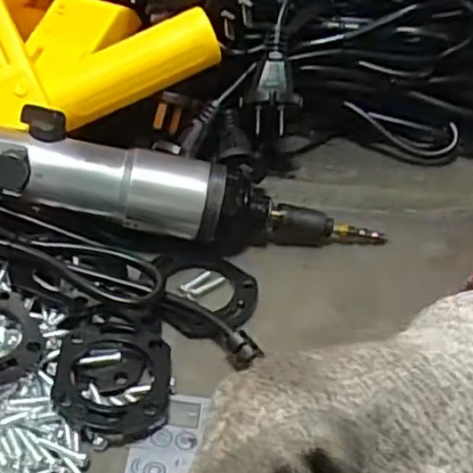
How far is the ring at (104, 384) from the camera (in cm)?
29.0
